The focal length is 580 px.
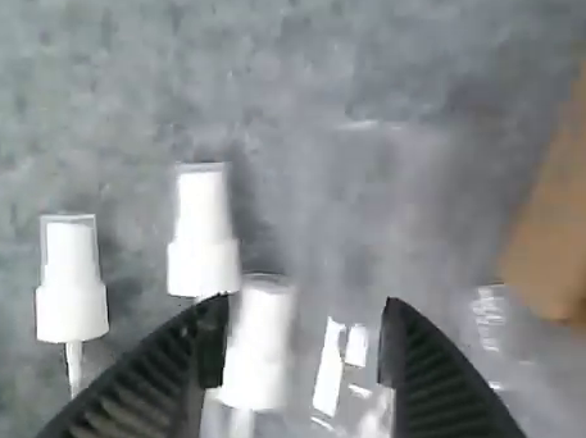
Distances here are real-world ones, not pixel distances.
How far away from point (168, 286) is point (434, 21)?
12.5cm

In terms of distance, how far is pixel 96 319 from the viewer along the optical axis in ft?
0.655

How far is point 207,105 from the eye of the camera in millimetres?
194

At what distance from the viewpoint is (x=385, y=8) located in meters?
0.183

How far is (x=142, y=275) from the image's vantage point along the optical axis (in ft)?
0.671

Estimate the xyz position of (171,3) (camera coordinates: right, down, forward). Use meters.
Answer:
(-0.040, -0.071, 0.191)

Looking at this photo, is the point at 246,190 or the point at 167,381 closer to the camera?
the point at 167,381

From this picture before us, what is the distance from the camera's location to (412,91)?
0.185 meters

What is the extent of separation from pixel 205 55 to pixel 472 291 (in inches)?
4.62

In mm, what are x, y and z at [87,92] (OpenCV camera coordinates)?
(-70, -43, 197)

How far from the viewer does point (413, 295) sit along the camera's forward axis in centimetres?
19.3

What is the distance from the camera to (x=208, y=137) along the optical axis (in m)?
0.195

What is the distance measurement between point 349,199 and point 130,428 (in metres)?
0.116

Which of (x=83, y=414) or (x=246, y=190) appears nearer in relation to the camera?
(x=83, y=414)

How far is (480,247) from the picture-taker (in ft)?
0.617

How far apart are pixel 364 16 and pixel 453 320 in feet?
0.340

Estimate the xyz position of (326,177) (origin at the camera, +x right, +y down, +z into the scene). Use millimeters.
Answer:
(11, -14, 192)

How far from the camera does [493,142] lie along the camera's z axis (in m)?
0.183

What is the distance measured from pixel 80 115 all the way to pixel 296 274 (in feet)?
0.301

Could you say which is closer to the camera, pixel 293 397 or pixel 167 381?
pixel 167 381

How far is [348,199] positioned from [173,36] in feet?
0.258
